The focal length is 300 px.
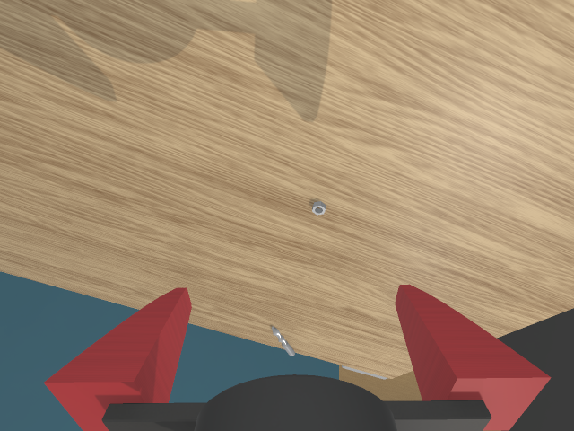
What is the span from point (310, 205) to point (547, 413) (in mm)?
563

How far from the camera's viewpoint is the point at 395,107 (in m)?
0.176

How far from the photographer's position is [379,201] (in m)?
0.229

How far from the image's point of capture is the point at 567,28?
0.139 meters

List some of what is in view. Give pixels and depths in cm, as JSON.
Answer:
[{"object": "nut", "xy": [320, 209], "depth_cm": 24.1}]

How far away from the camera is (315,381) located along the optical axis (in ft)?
0.276

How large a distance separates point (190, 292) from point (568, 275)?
15.05 inches

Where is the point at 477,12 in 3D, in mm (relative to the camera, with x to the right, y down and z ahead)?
(88, -94, 139)

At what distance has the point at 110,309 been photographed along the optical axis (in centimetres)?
60.2

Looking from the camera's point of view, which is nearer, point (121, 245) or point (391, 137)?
point (391, 137)

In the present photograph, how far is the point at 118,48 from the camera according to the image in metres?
0.172

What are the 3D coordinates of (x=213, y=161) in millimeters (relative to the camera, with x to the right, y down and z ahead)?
(-54, -40, 221)

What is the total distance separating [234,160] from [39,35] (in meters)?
0.129

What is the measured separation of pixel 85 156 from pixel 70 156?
1.3cm

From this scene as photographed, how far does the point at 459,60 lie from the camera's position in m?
0.154

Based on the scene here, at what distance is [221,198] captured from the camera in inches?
9.76

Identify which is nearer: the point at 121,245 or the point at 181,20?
the point at 181,20

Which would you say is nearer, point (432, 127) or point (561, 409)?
point (432, 127)
